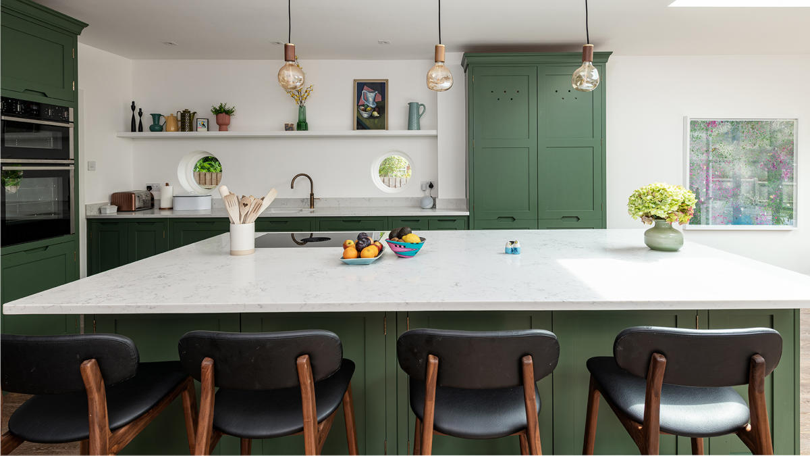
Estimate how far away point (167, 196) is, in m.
5.25
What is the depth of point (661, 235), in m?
2.60
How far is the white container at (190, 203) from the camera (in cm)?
523.4
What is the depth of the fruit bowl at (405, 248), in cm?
241.8
